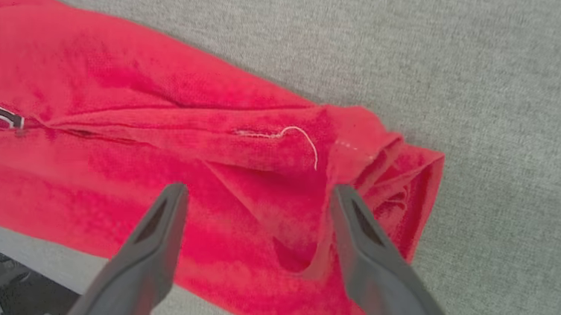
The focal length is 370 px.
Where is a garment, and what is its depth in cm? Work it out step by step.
Pixel: (75, 77)
Edges: (76, 249), (162, 33)
Size in pixels = √((162 - 76)² + (249 - 33)²) = 232 px
Real size ≈ 13.1 cm
Depth = focal length × real size / size in pixels = 370 × 13.1 / 232 = 20.9 cm
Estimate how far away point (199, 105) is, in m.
0.183
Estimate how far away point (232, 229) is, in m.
0.179
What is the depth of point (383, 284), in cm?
7.4
